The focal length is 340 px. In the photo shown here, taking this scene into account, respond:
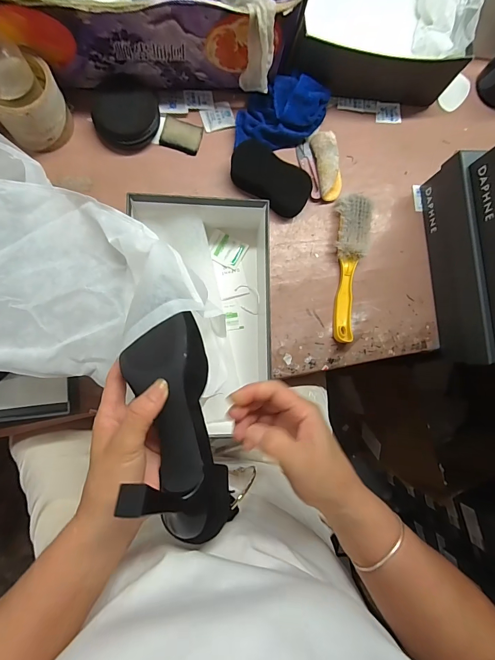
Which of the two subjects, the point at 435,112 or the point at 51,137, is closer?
the point at 51,137

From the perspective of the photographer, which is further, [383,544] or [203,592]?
[383,544]

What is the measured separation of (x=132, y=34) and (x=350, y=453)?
1253 mm

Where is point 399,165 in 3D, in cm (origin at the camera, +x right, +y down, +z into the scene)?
(25.3, -27.3, 57.0)

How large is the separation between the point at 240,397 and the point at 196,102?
0.474m

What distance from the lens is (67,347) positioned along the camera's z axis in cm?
37.1

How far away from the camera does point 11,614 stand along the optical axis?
9.88 inches

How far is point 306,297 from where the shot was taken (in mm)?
528

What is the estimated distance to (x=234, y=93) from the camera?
21.04 inches

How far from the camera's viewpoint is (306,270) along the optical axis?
20.91 inches

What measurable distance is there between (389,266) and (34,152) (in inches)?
21.87

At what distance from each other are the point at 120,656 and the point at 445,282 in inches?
22.26

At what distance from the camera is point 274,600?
233mm

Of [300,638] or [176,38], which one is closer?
[300,638]

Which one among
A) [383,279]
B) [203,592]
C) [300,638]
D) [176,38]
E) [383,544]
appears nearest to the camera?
[300,638]

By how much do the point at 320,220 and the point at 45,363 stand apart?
1.411 ft

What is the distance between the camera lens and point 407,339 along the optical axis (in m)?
0.535

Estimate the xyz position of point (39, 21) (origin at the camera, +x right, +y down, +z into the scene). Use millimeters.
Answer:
(-253, -375, 417)

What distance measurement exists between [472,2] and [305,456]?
2.162 feet

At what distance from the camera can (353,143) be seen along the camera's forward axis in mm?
562

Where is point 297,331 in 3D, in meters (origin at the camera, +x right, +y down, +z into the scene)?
(0.076, 0.002, 0.518)

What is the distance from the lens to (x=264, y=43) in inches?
16.99

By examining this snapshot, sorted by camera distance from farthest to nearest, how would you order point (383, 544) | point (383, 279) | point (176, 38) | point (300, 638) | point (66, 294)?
point (383, 279) → point (176, 38) → point (66, 294) → point (383, 544) → point (300, 638)
